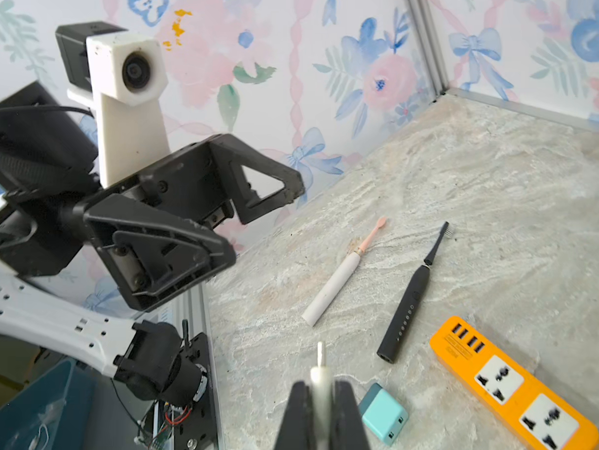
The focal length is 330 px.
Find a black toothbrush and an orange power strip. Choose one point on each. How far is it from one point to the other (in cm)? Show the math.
Black toothbrush: pixel (388, 351), depth: about 42.2 cm
Orange power strip: pixel (555, 431), depth: about 28.9 cm
Gap in the image plane: about 12.3 cm
Depth gap = 42.2 - 28.9 = 13.3 cm
Straight-line distance = sqrt(gap in the image plane^2 + depth gap^2) = sqrt(12.3^2 + 13.3^2) = 18.1 cm
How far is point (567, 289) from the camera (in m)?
0.389
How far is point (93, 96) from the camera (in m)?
0.179
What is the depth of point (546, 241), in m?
0.438
